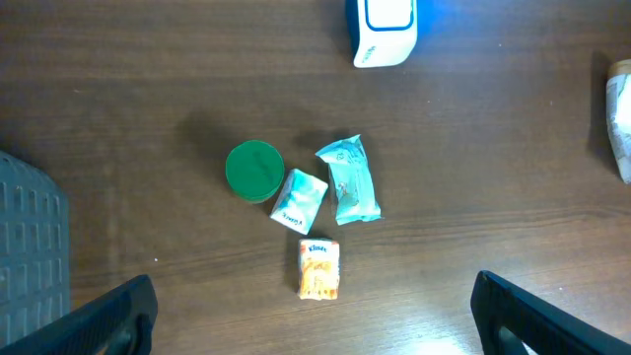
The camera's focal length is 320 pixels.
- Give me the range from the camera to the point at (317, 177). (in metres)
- Approx. 0.460 m.
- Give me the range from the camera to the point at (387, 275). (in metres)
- Approx. 0.459 m.
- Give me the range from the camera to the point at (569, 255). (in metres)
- Approx. 0.524 m.
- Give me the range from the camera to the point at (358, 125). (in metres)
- Approx. 0.486 m.
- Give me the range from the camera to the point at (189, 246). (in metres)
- Approx. 0.413 m.
